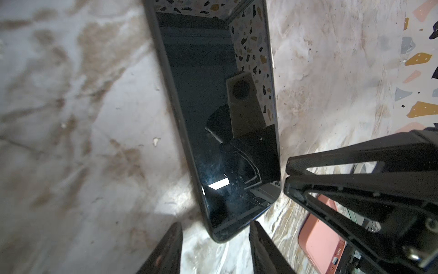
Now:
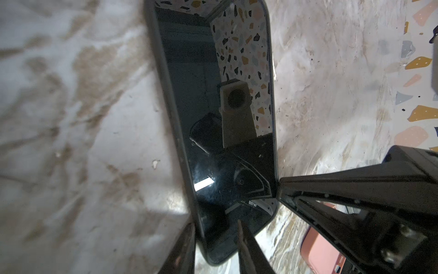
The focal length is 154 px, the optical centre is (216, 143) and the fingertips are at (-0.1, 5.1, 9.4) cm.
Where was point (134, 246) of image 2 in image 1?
[135, 221]
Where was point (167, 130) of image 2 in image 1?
[167, 109]
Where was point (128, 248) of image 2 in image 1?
[129, 222]
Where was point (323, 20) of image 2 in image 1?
[321, 11]
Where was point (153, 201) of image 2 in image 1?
[154, 178]
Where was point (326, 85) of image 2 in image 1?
[324, 76]
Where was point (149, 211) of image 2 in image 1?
[150, 187]
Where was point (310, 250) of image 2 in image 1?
[308, 238]
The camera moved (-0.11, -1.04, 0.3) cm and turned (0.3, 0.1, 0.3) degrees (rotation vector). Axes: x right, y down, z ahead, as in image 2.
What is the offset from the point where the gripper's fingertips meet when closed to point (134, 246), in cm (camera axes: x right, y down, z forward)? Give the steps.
Same point in image 1: (135, 221)
Lens distortion: small
With the camera's turn undone = (135, 221) rotated by (-0.3, -0.1, -0.3) degrees = (135, 223)
Parallax in y = 223 - 246 = -23 px
Pixels from centre = 223 - 143 = 80 px
Depth = (focal length · move down - pixels from centre · move ahead) / parallax = (154 · (-1.04) - 80 · 0.3) / (-23) = (-160.16 - 24) / (-23) = -184.16 / (-23) = 8.0 cm
Right of the camera ≈ -4.2 cm
Down from the camera ≈ 5.0 cm
From the fingertips = (right, down, depth) - fingertips = (-4.2, 5.0, 8.0) - (-0.1, 5.1, 9.4) = (-4.1, -0.1, -1.4) cm
Between the fingers? maybe
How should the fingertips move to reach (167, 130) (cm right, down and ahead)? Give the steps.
Same point in image 1: (167, 109)
Lens distortion: small, but non-square pixels can throw off triangulation
Depth ≈ 8.2 cm
Right of the camera = (x - centre x) · depth / focal length = (167 - 216) · 8.2 / 154 = -2.6 cm
Down from the camera = (y - centre y) · depth / focal length = (130 - 143) · 8.2 / 154 = -0.7 cm
From the fingertips = (right, down, depth) - fingertips = (-2.6, -0.7, 8.2) - (-0.1, 5.1, 9.4) = (-2.5, -5.8, -1.2) cm
Between the fingers? no
